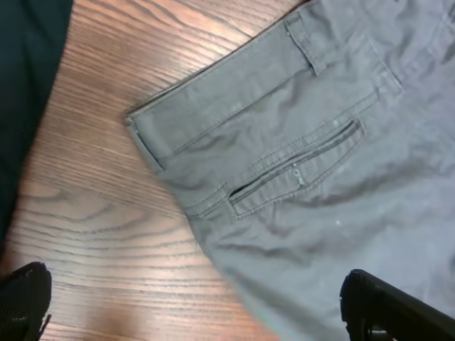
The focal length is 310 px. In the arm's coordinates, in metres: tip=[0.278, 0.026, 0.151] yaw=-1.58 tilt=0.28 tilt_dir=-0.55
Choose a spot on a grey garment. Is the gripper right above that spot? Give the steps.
Grey garment: pixel (320, 147)
Going straight down, the gripper lands at: (167, 169)
Gap right in the image ≈ 0.133 m
Gap up in the image ≈ 0.018 m
Image right, in the arm's axes = (cos(yaw), sin(yaw)) = (cos(-1.58), sin(-1.58)) = (-0.009, -1.000)
Image up, in the arm's axes = (-sin(yaw), cos(yaw)) = (1.000, -0.009)
Move = gap right × image right + gap up × image up = 0.133 × (-0.009, -1.000) + 0.018 × (1.000, -0.009) = (0.017, -0.133) m
New position = tip + move = (0.278, 0.026) + (0.017, -0.133) = (0.295, -0.107) m
Length of the move = √(0.017² + (-0.133)²) = 0.134 m
Lined up (within 0.02 m)? 0.134 ≥ 0.02, so no
